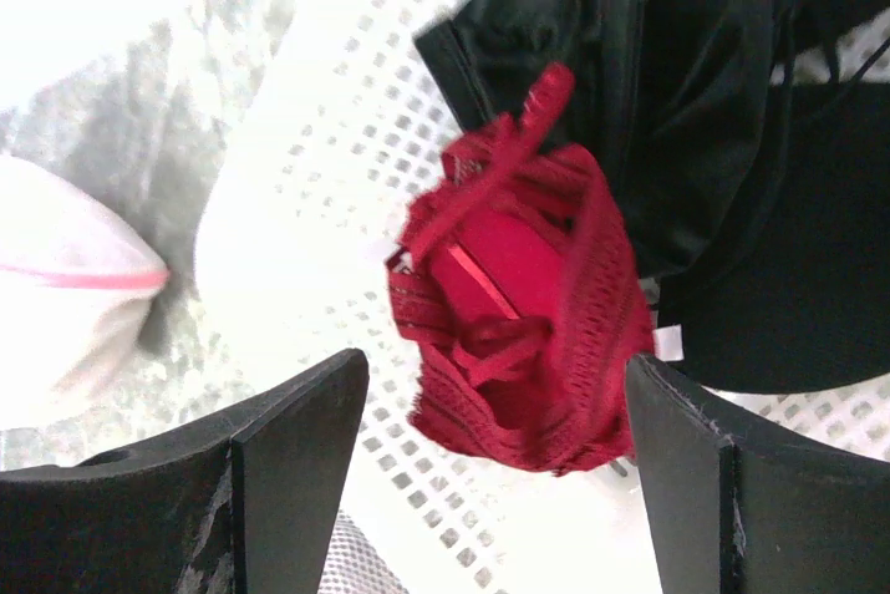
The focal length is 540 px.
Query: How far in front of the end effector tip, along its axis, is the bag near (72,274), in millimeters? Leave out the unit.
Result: 145
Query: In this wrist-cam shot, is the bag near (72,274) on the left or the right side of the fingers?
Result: left
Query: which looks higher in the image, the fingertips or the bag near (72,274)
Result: the bag near (72,274)
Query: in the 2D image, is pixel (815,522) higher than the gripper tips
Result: no
